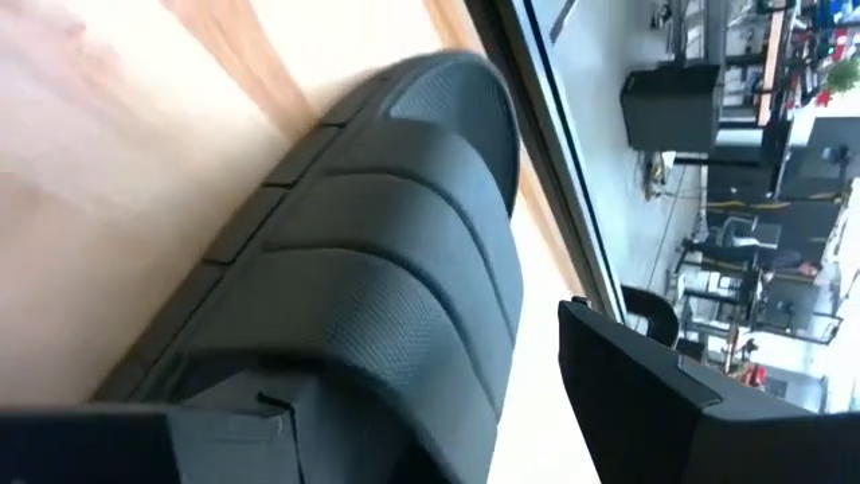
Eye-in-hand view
* **claw tip to the ribbed strap at (456,309) distance:** 12 millimetres
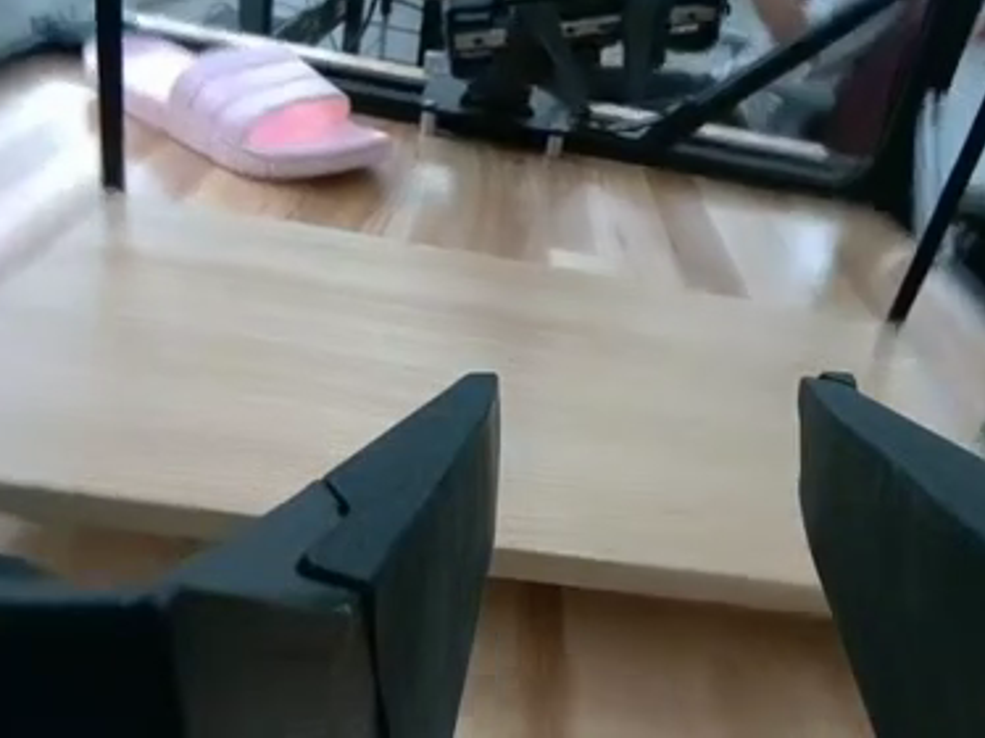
* **claw tip to the plank at (396,372) distance:** 226 millimetres
